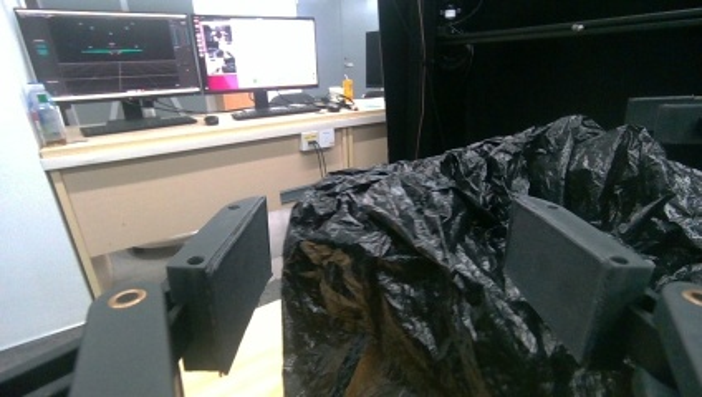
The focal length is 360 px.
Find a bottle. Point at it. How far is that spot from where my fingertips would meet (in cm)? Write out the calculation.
Where the fingertips would meet: pixel (382, 222), depth ≈ 11.4 cm
Bottle: pixel (45, 111), depth ≈ 116.8 cm
Ahead = object depth - fingertip depth = 116.8 - 11.4 = 105.4 cm
Right of the fingertips ≈ -101.4 cm
Down from the fingertips ≈ -29.4 cm
Total distance = √(ahead² + right² + down²) = √(105.4² + (-101.4)² + (-29.4)²) = 149.2 cm
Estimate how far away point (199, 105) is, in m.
2.133
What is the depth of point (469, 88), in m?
1.585
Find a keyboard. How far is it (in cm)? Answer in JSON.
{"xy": [118, 126], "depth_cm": 150.3}
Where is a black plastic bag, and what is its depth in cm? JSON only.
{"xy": [411, 323], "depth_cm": 12.6}
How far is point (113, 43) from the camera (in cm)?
148.2
